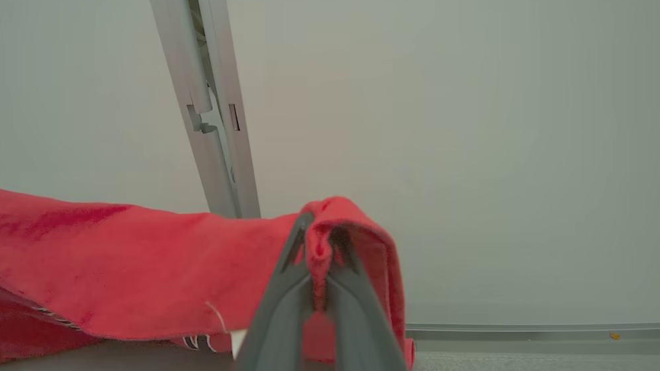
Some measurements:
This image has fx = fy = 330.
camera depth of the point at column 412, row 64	39.4 centimetres
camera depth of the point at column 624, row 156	44.8 centimetres
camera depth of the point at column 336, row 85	40.5 centimetres
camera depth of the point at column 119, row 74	39.3 centimetres
